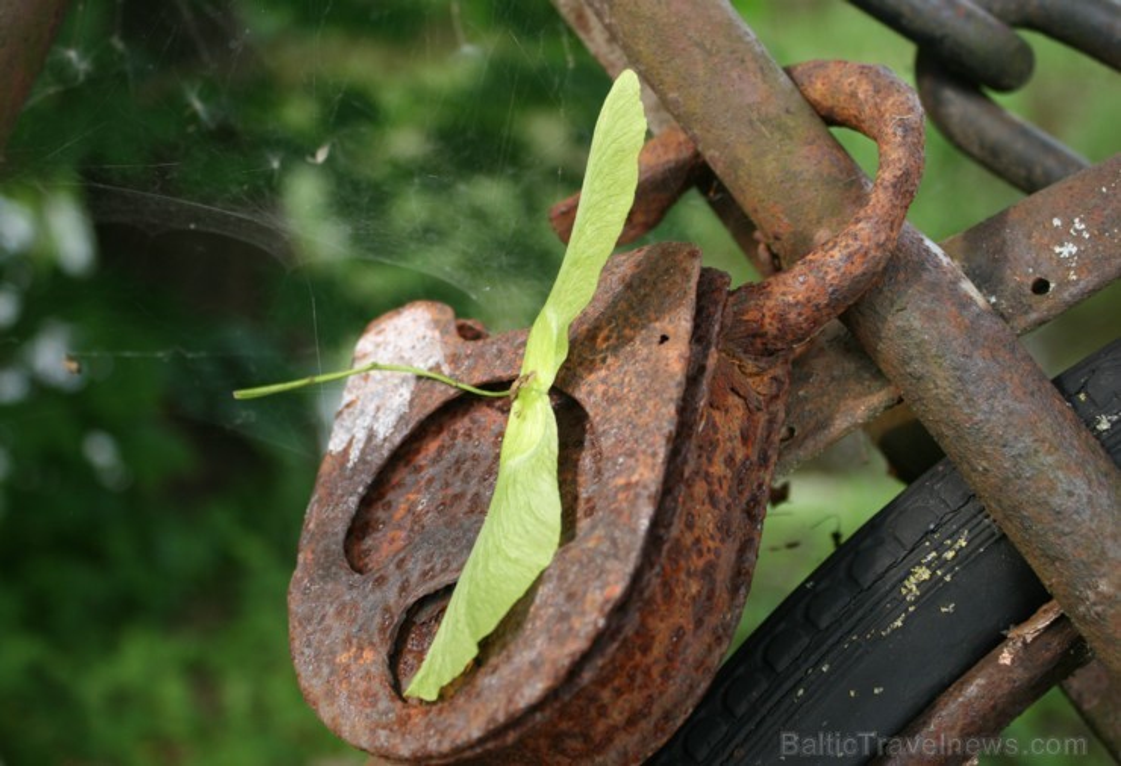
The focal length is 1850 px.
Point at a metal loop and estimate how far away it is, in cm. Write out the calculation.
Pixel: (867, 230)
Endpoints: (779, 351), (894, 76)
Size in the image = sqrt((894 - 779)**2 + (351 - 76)**2) = 298 px
Physical size ~ 3.6 cm
Distance = focal length * physical size / size in the image = 1850 * 3.6 / 298 = 22.3 cm
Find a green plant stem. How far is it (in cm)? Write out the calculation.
Pixel: (358, 371)
Endpoints: (234, 392), (512, 389)
Size in the image = sqrt((512 - 234)**2 + (392 - 389)**2) = 278 px
Physical size ~ 3.4 cm
Distance = focal length * physical size / size in the image = 1850 * 3.4 / 278 = 22.6 cm
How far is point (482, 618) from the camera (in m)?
0.203
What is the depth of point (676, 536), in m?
0.207
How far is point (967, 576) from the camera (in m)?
0.233
